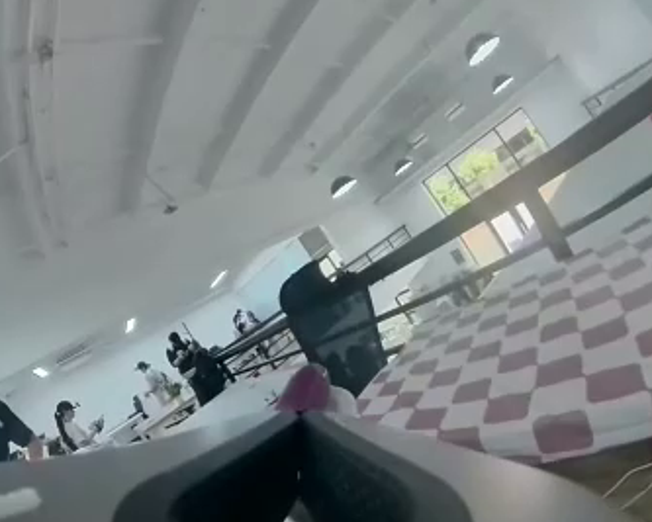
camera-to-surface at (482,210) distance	98 cm
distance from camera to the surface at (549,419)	37 cm
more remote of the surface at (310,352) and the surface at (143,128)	the surface at (143,128)
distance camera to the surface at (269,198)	606 cm
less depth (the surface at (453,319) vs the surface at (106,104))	the surface at (453,319)
